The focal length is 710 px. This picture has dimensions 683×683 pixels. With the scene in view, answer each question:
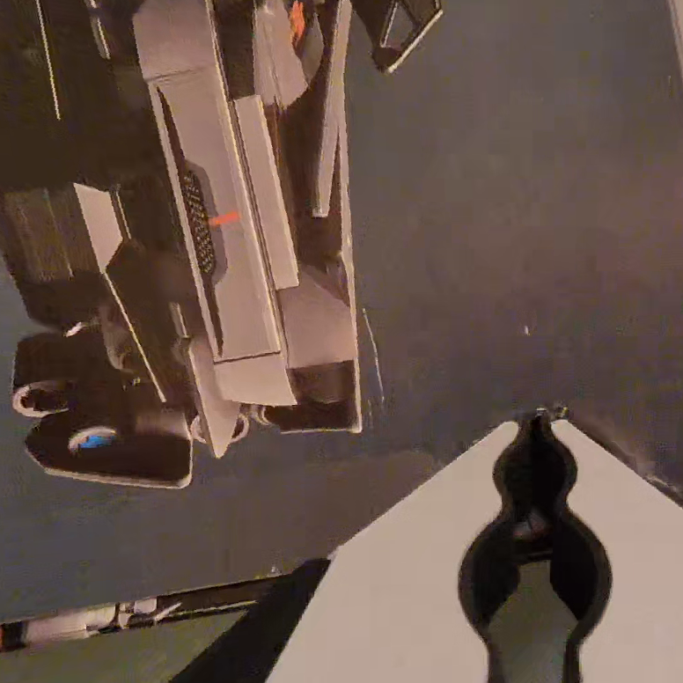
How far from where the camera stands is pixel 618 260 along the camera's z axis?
12.5 cm

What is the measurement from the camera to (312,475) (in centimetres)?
13.5

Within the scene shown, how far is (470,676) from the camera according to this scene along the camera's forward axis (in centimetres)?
7.0

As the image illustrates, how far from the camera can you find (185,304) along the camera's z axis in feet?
0.504

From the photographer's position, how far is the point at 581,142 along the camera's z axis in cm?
13.3

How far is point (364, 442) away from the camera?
0.134 m
